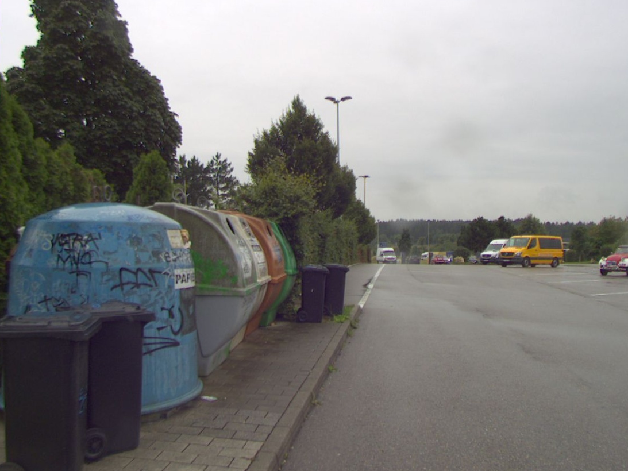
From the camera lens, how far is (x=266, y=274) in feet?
23.8

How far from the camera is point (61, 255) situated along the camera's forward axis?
13.4 ft

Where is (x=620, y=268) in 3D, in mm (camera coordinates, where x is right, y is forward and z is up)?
(14527, 27744, -1504)

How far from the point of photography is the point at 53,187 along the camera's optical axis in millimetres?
5956

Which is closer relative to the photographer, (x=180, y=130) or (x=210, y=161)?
(x=180, y=130)

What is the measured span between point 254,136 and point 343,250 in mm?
10890

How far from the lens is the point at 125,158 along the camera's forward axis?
38.2ft

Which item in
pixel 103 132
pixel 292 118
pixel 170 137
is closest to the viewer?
pixel 103 132

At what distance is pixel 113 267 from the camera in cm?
407

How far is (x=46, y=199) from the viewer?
19.2 ft

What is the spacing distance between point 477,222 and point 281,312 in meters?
56.8

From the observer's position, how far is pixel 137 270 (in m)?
4.17

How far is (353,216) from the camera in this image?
4216 cm

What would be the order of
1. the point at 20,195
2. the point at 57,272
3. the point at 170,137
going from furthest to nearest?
the point at 170,137, the point at 20,195, the point at 57,272

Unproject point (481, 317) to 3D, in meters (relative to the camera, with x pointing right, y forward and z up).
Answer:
(3.25, 11.27, -1.54)

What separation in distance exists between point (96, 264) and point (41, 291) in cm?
46

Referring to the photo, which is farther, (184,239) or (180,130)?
(180,130)

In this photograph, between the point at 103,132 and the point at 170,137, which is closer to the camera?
the point at 103,132

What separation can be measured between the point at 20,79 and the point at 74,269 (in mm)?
2023

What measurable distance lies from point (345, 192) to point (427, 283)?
31.0 feet

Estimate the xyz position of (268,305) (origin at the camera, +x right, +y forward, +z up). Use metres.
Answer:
(-0.67, 8.19, -0.97)

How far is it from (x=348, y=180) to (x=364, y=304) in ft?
50.4

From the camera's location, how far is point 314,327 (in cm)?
870
